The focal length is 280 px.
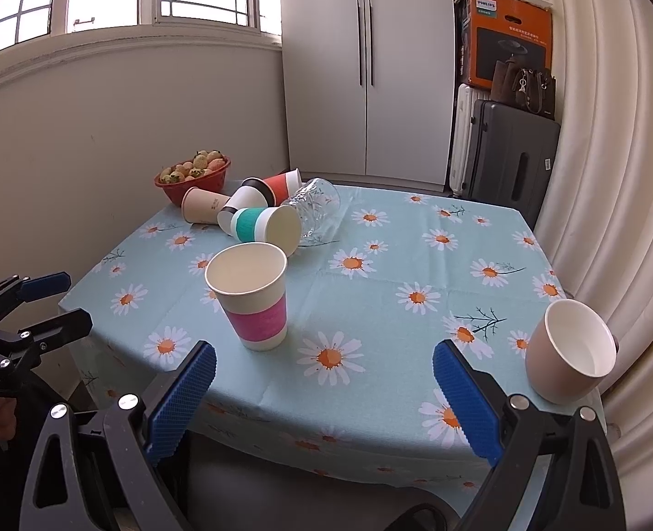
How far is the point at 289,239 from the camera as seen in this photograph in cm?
39.9

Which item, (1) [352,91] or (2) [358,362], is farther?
(1) [352,91]

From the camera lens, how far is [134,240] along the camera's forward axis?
18.50 inches

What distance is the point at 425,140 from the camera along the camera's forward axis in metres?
1.46

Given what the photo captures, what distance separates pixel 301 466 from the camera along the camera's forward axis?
340 millimetres

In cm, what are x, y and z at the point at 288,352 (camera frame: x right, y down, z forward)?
(-3.8, 8.8, 27.5)

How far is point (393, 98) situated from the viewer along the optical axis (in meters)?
1.36

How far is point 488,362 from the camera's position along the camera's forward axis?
0.808 ft

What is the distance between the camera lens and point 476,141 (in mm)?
1073

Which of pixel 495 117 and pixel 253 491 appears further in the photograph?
pixel 495 117

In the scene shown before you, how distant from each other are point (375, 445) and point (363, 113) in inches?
64.89

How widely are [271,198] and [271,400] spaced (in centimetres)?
34.9

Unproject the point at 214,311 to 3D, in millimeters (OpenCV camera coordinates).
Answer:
(-137, 56, 321)

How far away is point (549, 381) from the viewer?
0.18m

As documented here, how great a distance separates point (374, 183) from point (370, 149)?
224 mm

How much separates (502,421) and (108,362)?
0.50 meters

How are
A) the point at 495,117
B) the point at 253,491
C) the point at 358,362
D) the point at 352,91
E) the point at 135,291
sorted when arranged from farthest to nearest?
1. the point at 352,91
2. the point at 495,117
3. the point at 253,491
4. the point at 135,291
5. the point at 358,362
